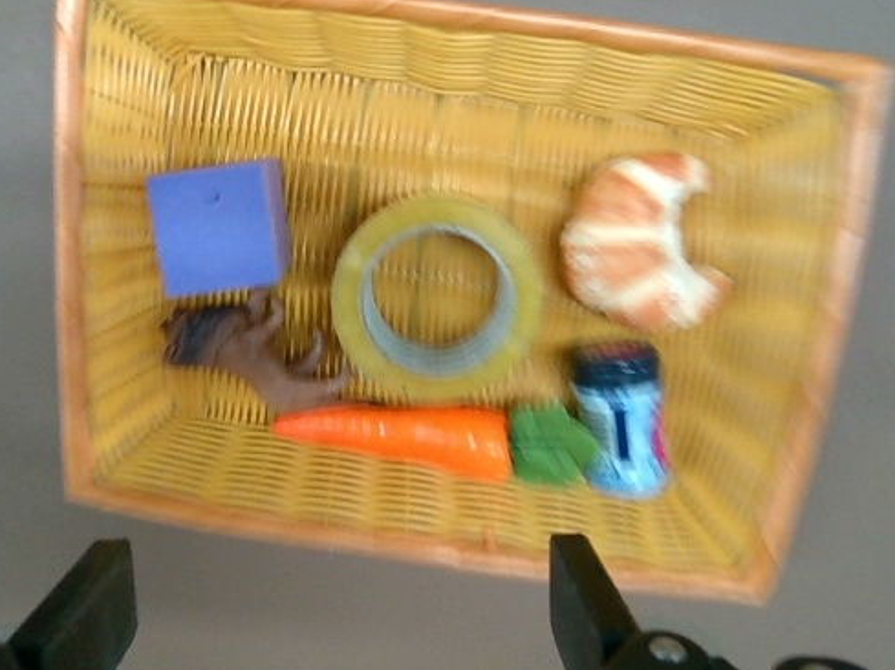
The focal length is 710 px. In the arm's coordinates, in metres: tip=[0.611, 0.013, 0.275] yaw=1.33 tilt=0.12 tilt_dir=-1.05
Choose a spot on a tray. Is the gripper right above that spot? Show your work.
Tray: at (440, 13)
Going straight down, the gripper lands at: (405, 303)
Error right in the image ≈ 0.021 m
Error up in the image ≈ 0.150 m
Image right, in the arm's axes = (cos(yaw), sin(yaw)) = (cos(1.33), sin(1.33)) = (0.238, 0.971)
Image up, in the arm's axes = (-sin(yaw), cos(yaw)) = (-0.971, 0.238)
Move = error right × image right + error up × image up = 0.021 × (0.238, 0.971) + 0.150 × (-0.971, 0.238) = (-0.141, 0.056) m
Goal = tip + move = (0.611, 0.013) + (-0.141, 0.056) = (0.470, 0.069) m
Length of the move = √((-0.141)² + 0.056²) = 0.152 m
Lined up (within 0.02 m)? 0.152 ≥ 0.02, so no
